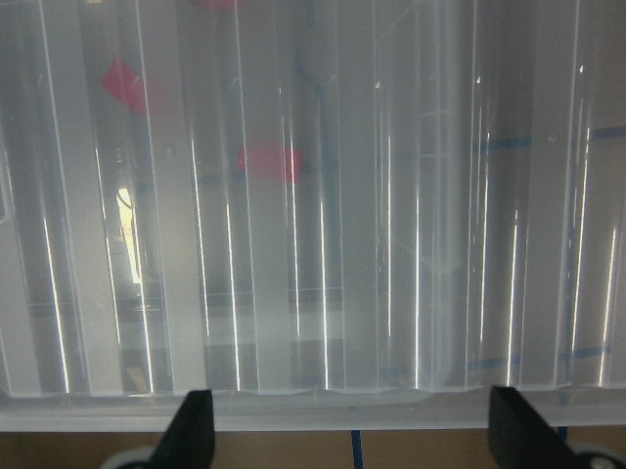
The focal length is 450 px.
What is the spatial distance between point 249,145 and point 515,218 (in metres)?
0.287

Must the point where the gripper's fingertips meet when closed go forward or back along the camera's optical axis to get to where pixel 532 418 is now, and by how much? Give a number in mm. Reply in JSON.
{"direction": "back", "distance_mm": 37}

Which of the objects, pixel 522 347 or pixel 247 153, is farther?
pixel 522 347

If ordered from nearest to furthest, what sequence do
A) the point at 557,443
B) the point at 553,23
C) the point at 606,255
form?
1. the point at 557,443
2. the point at 553,23
3. the point at 606,255

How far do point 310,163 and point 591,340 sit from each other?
1.200 ft

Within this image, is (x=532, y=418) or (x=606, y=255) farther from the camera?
(x=606, y=255)

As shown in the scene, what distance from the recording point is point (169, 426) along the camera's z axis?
0.123 metres

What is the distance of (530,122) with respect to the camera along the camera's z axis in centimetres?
45.9

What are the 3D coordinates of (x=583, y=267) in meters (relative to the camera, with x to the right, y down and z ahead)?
(0.288, 0.035, 0.487)

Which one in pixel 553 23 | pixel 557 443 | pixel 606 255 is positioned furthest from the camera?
pixel 606 255

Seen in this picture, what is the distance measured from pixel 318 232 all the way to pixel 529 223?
22.2 centimetres

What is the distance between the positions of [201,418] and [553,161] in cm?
45.4

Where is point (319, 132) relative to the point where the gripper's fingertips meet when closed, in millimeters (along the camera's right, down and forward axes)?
(-7, -161, 301)

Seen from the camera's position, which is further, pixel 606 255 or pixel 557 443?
pixel 606 255

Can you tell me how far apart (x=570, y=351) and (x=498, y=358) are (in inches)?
3.17

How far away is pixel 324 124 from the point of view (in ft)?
1.509

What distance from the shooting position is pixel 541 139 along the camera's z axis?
46.2 centimetres

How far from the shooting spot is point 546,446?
0.110m

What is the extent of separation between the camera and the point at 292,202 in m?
0.475

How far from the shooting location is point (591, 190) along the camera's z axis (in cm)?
47.1

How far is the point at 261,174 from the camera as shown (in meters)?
0.469

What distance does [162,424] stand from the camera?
20.30 inches

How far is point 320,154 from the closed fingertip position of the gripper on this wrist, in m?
0.336

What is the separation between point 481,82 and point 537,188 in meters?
0.123

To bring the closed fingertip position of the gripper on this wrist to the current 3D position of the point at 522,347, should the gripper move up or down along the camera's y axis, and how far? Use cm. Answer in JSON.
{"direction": "down", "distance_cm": 6.8}

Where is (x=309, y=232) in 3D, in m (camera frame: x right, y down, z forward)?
(-0.006, -0.003, 0.480)

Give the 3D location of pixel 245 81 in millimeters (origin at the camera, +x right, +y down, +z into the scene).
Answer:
(-70, -152, 453)
